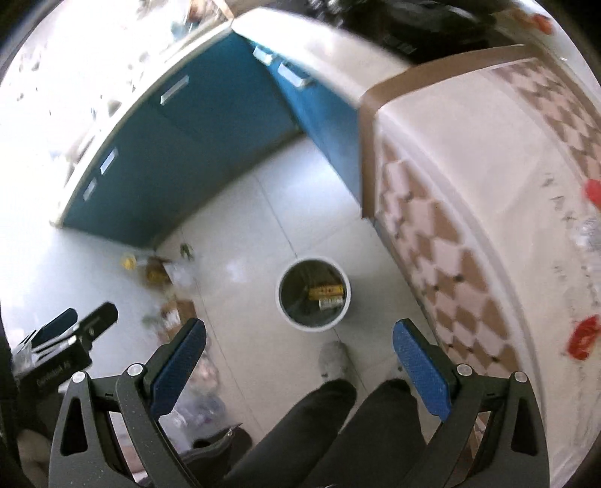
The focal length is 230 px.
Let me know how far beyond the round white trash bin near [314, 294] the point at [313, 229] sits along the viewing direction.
143 millimeters
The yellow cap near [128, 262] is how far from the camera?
1010 millimeters
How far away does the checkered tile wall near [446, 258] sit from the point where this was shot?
236 millimeters
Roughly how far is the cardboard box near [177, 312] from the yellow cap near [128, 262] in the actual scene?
392 millimeters
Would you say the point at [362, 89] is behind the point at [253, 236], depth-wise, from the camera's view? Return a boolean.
False
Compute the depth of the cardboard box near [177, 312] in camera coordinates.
1062 millimeters
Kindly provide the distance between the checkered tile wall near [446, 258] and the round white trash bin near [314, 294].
699 millimeters
